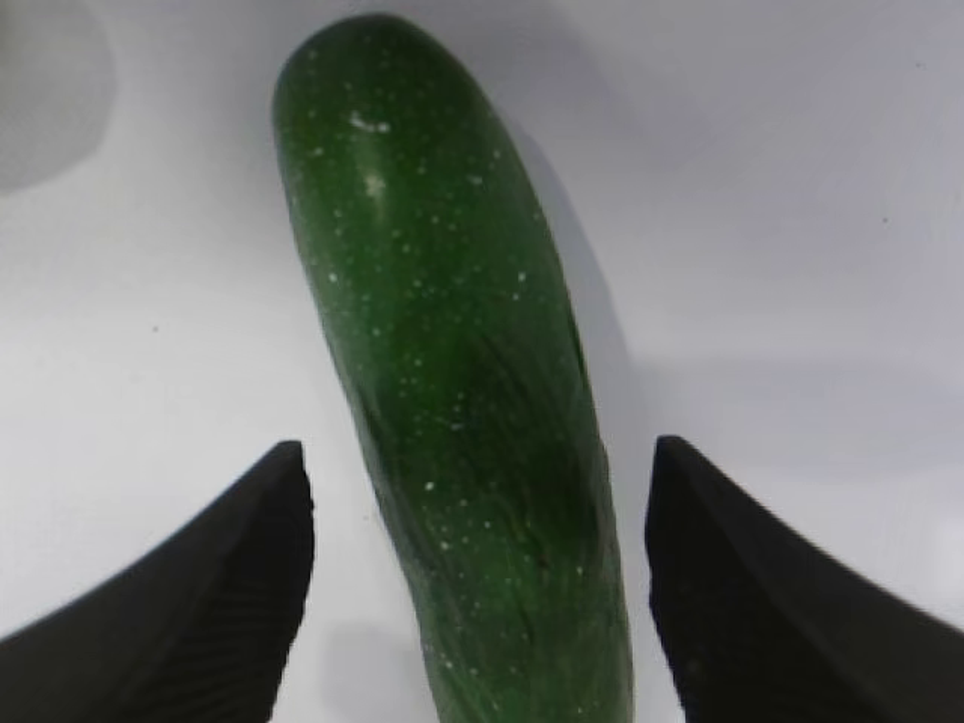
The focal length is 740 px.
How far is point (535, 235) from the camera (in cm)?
11.9
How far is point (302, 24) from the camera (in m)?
0.13
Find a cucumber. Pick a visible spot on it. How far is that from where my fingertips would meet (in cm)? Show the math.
Where the fingertips would meet: pixel (478, 488), depth ≈ 12.1 cm
Cucumber: pixel (454, 392), depth ≈ 11.1 cm
Forward = object depth - fingertip depth = 11.1 - 12.1 = -1.0 cm
Right of the fingertips ≈ -0.4 cm
Down from the fingertips ≈ -1.7 cm
Total distance = √(forward² + right² + down²) = √((-1.0)² + (-0.4)² + (-1.7)²) = 2.0 cm
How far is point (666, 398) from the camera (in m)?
0.17
